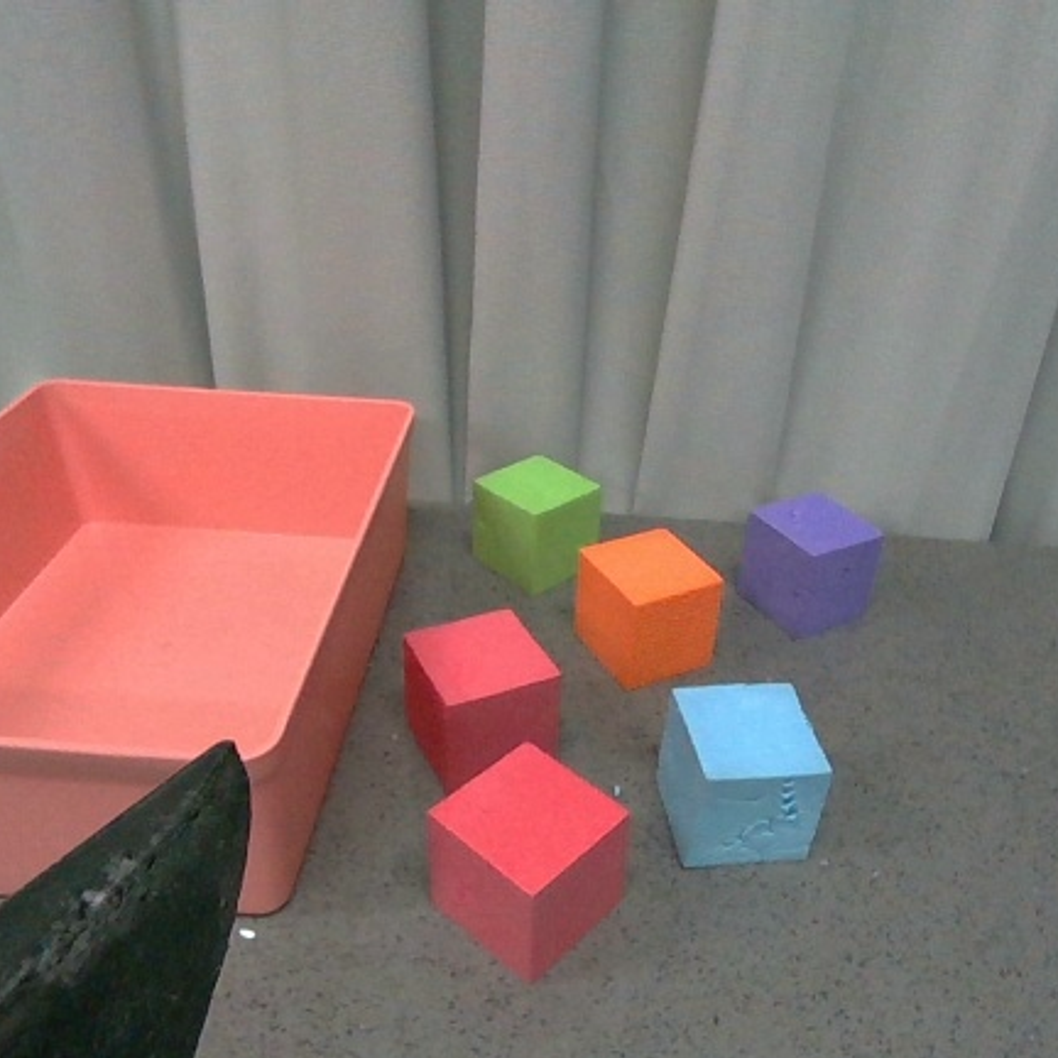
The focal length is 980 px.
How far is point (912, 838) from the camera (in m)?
0.472
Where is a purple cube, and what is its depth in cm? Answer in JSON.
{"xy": [809, 562], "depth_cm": 58.0}
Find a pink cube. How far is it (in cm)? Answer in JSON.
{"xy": [530, 843], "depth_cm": 38.2}
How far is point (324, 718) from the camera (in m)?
0.441
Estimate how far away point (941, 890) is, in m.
0.447
